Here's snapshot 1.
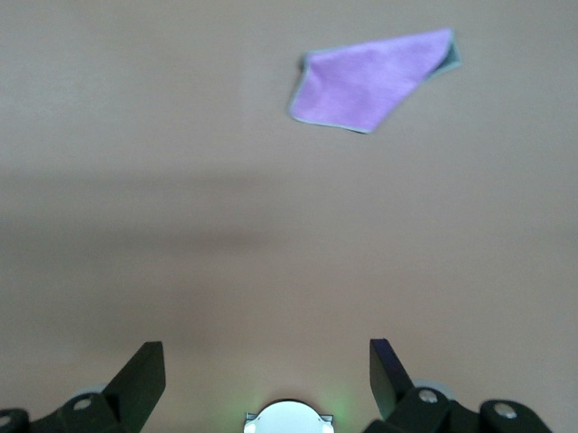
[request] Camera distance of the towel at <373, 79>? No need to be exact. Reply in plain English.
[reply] 56cm.
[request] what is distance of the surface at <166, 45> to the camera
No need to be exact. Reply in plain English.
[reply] About 55cm from the camera.
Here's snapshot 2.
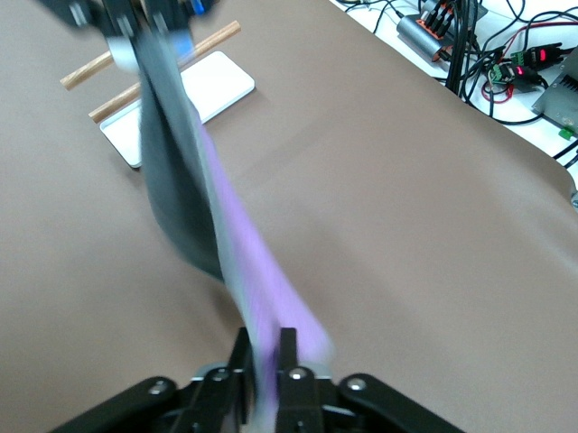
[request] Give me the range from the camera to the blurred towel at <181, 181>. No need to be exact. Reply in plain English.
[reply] 21cm, roughly.
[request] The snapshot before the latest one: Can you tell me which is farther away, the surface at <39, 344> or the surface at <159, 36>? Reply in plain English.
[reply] The surface at <39, 344> is more distant.
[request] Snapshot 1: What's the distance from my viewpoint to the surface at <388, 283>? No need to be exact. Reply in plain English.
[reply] 65cm, roughly.
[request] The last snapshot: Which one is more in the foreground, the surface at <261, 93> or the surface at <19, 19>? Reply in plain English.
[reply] The surface at <261, 93> is closer.
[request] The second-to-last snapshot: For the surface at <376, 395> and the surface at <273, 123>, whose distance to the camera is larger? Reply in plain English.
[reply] The surface at <273, 123> is the farther one.
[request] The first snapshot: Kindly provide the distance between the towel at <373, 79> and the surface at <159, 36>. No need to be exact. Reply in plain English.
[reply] It comes to 35cm.
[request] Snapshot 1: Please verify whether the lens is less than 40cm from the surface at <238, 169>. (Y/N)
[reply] N
